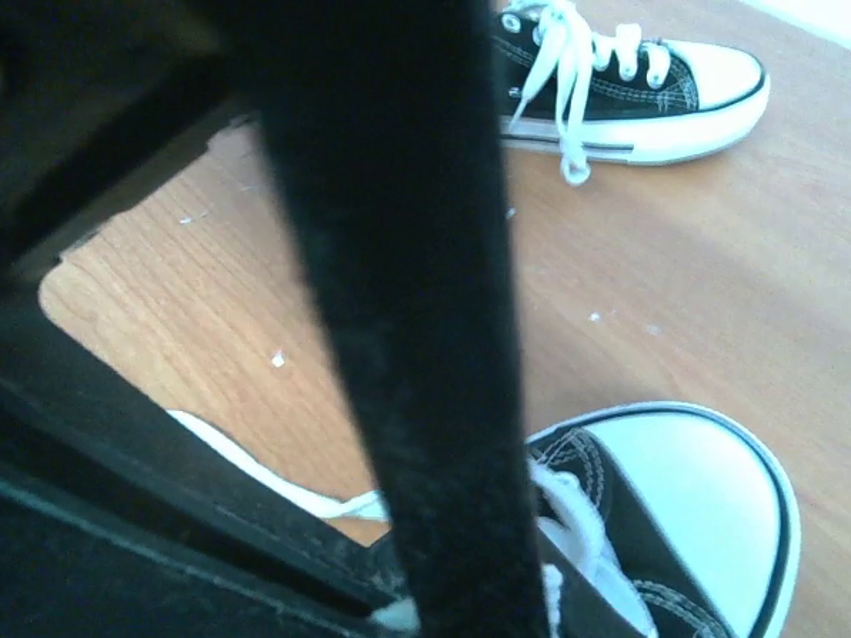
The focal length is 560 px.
Input: in the cam frame, jaws up or down toward the white toe cap at pixel (726, 72)
Output: up
Input: Ignoring left-right and up-down, how far ahead of the fingers along the gripper's pointing direction is the shoe at pixel (586, 96)?
Output: 22.0 centimetres
Input: What advance is still needed to bring the fingertips level with the white toe cap at pixel (726, 72)?
Output: 26.2 centimetres
Input: Give the vertical distance between the gripper's pointing direction and the shoe at pixel (586, 96) in the hand-mounted camera view.
Output: up 6.2 centimetres
Input: how much to nudge the hand left or right for the white toe cap at pixel (726, 72)
Output: right 17.2 centimetres
Input: I need to line up with the shoe at pixel (586, 96). How far sideways?
Output: right 8.6 centimetres
